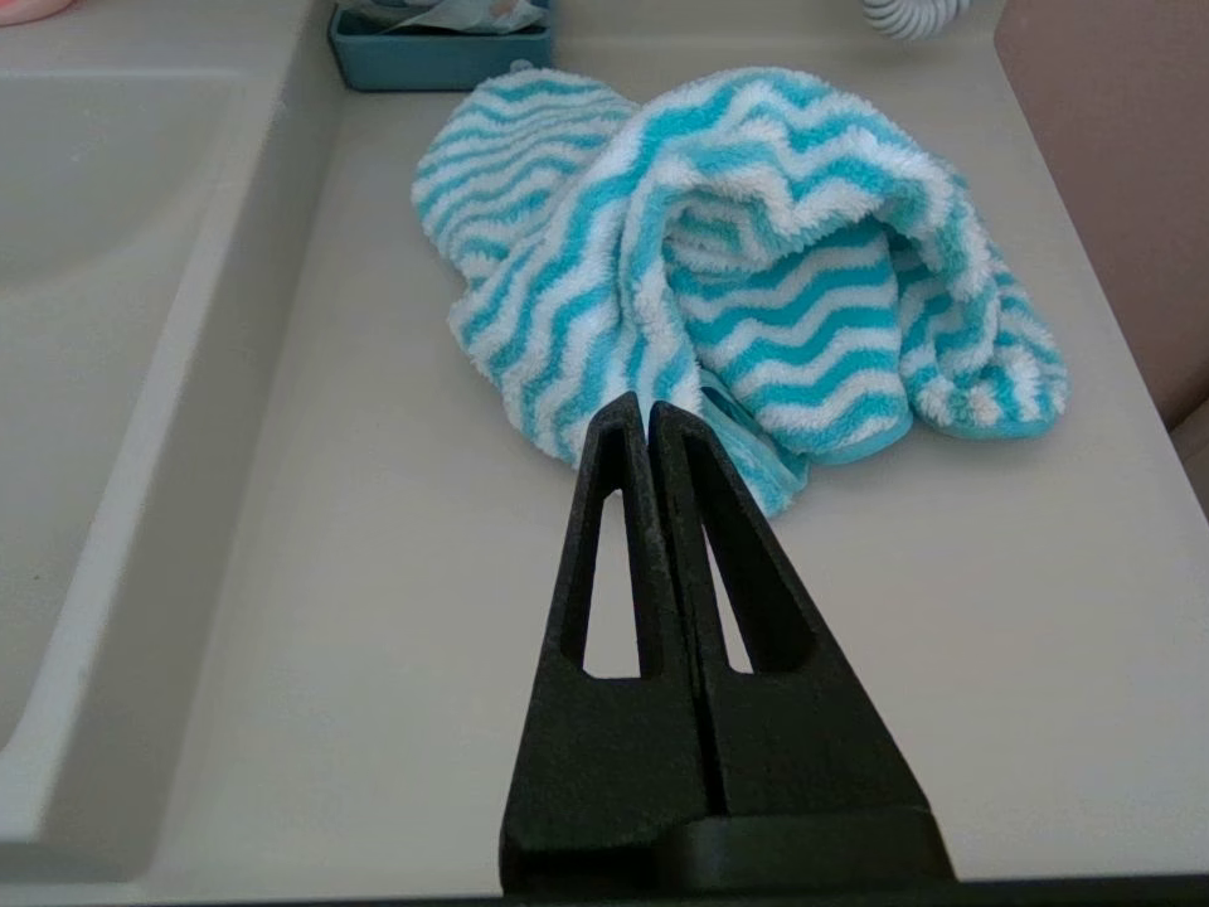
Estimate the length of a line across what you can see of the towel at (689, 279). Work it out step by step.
Actual span ≈ 18.1 cm
Edges: (464, 349), (968, 193)
Span in the image = sqrt((968 - 464)^2 + (349 - 193)^2) = 528 px
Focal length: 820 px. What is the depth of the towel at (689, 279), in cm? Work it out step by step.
Distance = focal length * actual span / span in the image = 820 * 18.1 / 528 = 28.1 cm
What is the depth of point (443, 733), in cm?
26.6
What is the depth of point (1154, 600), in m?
0.29
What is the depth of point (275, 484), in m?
0.31
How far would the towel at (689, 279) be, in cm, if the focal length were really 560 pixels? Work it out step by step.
Distance = focal length * actual span / span in the image = 560 * 18.1 / 528 = 19.2 cm
